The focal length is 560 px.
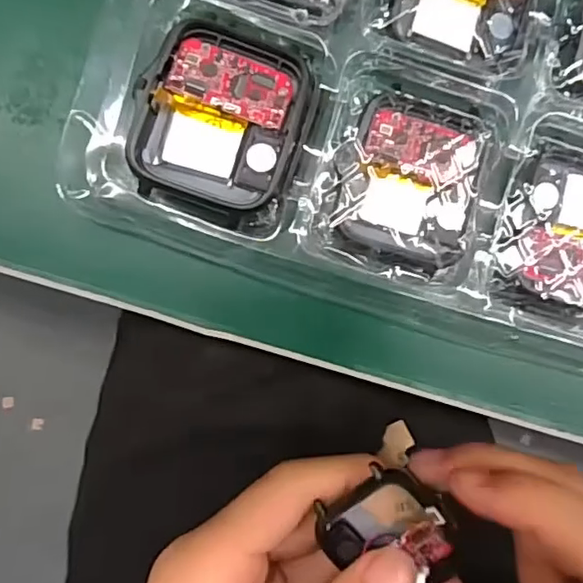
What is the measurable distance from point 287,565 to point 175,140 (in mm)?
153

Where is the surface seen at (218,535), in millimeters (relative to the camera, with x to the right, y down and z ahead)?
(-22, 74, 180)

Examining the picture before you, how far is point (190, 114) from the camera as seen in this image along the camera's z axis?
0.452ft

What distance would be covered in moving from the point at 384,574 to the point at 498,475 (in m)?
0.045

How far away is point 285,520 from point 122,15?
153mm

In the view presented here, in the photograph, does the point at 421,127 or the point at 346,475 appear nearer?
the point at 421,127

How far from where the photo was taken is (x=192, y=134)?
0.138 m

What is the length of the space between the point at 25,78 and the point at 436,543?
0.189 m

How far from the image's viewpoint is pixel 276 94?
0.139m

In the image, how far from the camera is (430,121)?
0.490 ft

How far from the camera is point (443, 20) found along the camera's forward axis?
0.150m

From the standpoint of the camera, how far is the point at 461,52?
0.151m

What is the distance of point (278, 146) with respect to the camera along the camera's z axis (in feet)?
0.452

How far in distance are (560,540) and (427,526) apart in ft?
0.143

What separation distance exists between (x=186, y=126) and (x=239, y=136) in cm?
1.3

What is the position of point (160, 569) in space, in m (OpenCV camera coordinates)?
(-0.039, 0.083, 0.178)

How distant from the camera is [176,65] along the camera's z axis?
13.6 centimetres

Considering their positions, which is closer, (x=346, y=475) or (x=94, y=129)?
(x=94, y=129)

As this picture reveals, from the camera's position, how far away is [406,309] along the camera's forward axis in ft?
0.542

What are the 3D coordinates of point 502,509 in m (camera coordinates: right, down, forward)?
(0.060, 0.061, 0.161)
